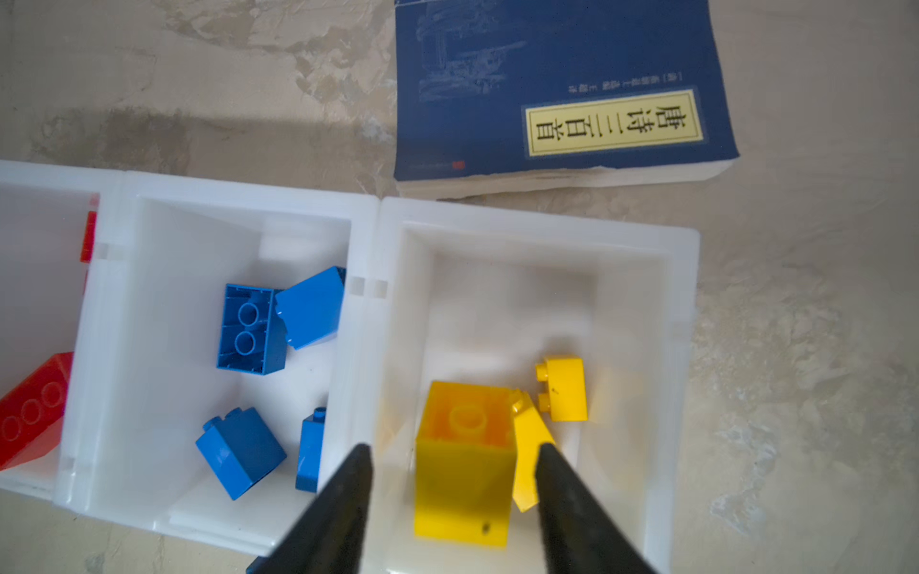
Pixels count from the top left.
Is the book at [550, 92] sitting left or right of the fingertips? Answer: Right
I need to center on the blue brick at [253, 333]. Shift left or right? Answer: Left
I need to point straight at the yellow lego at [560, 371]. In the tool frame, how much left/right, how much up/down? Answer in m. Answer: Right by 0.060m, then down by 0.034m
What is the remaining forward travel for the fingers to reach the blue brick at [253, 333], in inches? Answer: About 4.0in
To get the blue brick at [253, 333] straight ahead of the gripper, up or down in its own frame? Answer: Down
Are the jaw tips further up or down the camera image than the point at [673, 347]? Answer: Down
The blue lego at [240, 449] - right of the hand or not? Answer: No
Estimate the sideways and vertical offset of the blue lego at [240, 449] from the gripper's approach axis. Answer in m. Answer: Left by 0.122m, then down by 0.078m
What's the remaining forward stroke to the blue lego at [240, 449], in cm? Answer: About 6.6cm
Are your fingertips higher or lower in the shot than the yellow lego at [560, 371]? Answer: Lower
